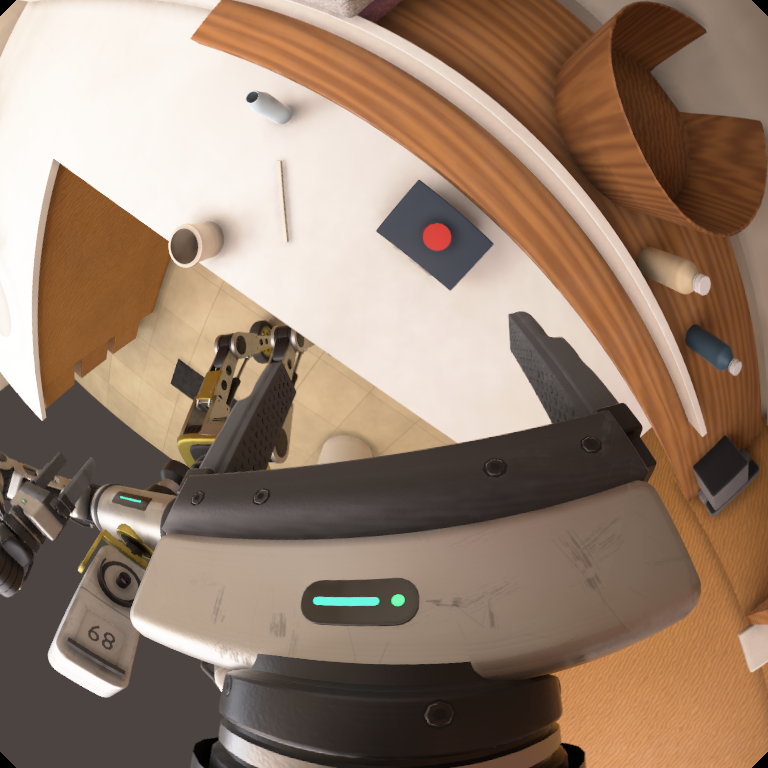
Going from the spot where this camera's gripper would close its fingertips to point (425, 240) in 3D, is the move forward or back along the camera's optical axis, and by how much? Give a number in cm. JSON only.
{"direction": "forward", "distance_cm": 22.0}

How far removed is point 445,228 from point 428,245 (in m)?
0.031

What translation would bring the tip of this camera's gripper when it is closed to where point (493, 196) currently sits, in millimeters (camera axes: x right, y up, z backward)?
(133, 223, -190)

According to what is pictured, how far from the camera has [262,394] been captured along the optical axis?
0.433 feet

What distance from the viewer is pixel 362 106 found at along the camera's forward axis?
291 millimetres

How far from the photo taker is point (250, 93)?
0.264 m

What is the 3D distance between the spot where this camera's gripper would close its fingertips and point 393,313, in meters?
0.392

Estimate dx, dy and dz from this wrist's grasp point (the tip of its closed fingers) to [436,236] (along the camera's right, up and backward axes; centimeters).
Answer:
(6.0, 17.0, -21.7)

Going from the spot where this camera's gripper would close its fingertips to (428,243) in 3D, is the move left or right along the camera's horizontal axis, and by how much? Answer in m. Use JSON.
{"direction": "right", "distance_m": 0.051}

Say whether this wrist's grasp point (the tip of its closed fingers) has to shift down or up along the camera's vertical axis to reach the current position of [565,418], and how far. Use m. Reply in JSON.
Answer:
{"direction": "down", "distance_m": 0.025}

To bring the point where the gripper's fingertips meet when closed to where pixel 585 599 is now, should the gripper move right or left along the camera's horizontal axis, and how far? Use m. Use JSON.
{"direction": "right", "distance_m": 0.023}

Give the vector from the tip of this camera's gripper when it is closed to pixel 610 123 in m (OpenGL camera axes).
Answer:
(0.208, 0.232, -0.024)

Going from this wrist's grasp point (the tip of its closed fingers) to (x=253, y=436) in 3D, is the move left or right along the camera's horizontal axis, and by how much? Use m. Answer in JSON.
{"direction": "left", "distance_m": 0.056}

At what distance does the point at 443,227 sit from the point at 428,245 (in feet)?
0.100

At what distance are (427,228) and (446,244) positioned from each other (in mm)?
31

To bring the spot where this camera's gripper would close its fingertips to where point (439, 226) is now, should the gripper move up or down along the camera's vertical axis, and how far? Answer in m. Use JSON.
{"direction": "up", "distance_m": 0.181}

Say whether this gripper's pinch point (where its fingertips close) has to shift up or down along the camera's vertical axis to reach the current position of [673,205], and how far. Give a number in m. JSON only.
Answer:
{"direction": "up", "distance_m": 0.158}

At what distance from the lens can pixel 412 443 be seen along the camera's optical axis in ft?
6.137

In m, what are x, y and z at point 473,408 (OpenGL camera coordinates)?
(0.178, -0.049, -0.618)

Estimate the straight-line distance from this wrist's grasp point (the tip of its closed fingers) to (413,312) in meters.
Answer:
0.391
